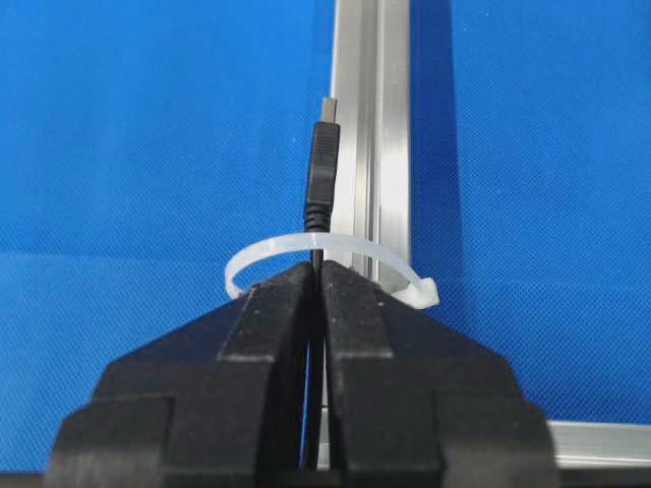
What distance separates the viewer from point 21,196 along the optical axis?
254 mm

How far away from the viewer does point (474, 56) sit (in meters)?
0.288

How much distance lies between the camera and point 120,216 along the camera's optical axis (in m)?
0.250

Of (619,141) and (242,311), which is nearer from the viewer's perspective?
(242,311)

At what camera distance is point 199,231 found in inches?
9.73

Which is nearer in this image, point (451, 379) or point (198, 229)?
point (451, 379)

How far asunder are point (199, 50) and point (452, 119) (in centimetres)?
11.3

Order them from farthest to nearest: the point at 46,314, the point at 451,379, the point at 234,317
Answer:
1. the point at 46,314
2. the point at 234,317
3. the point at 451,379

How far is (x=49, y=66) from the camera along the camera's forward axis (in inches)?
11.20

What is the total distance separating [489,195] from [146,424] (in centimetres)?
20.9

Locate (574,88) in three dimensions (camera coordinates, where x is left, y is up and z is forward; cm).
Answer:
(-10.7, 7.0, 28.0)

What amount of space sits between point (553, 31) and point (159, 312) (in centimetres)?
21.0

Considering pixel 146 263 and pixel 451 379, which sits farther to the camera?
pixel 146 263

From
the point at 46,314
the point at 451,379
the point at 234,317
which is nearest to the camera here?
the point at 451,379

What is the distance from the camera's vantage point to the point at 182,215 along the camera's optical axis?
0.250m

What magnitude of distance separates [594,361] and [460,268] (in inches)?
2.16

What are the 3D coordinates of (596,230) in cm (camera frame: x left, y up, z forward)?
(-10.3, 0.9, 24.8)

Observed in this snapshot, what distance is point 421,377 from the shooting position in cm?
7.7

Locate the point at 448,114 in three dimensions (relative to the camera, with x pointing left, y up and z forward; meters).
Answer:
(-0.052, 0.058, 0.274)

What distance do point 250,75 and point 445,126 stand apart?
0.279 feet

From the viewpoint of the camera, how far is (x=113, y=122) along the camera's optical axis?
27.1cm

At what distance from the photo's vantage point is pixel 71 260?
0.241 m

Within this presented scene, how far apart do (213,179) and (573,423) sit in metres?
0.154
